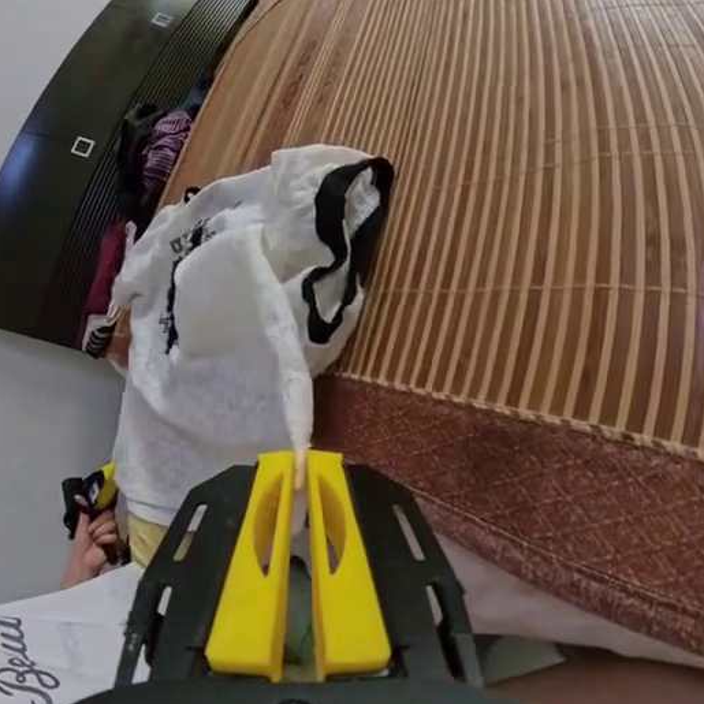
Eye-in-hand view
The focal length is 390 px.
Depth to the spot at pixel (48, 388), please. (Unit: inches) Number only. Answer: 76.1
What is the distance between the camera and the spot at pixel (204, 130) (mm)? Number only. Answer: 1351
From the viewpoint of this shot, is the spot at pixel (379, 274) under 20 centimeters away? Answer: No
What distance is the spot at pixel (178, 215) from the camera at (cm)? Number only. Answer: 93.4
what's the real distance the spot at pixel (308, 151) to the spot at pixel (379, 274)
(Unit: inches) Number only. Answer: 7.2
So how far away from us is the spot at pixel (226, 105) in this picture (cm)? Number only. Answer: 123.4
